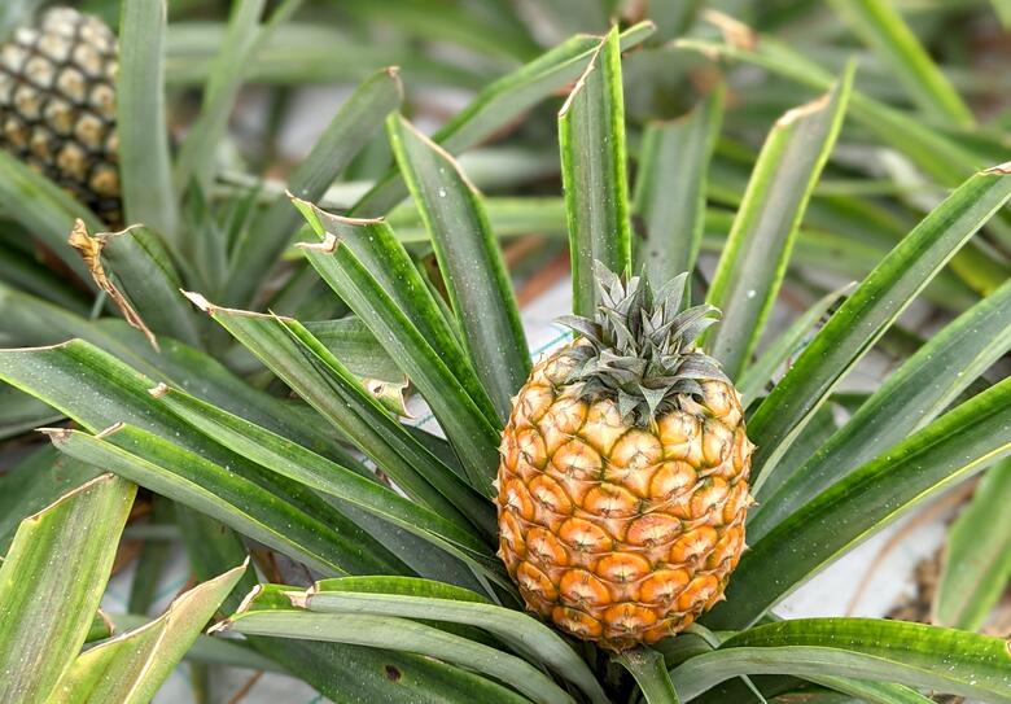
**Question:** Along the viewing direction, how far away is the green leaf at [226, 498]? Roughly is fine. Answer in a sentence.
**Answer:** From where the picture was taken, the green leaf at [226, 498] is about 782 mm away.

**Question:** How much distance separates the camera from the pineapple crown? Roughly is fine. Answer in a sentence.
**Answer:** The distance between the camera and the pineapple crown comes out to 755 mm.

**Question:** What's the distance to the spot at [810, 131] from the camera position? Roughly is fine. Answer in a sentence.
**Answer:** The spot at [810, 131] appears at a camera distance of 948 mm.

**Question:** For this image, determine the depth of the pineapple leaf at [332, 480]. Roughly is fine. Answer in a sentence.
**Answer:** Along the camera's viewing axis, the pineapple leaf at [332, 480] is 777 mm out.

